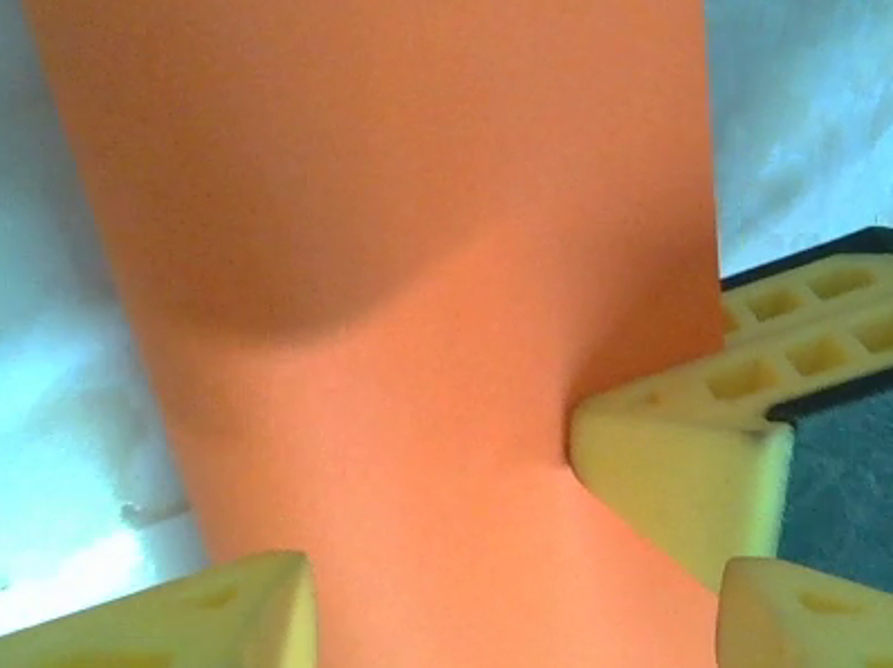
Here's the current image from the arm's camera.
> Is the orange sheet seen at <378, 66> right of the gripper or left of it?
left
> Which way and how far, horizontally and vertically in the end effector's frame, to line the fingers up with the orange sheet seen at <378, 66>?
left by 0.7in, up by 1.9in
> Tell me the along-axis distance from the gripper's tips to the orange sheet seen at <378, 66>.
1.5in
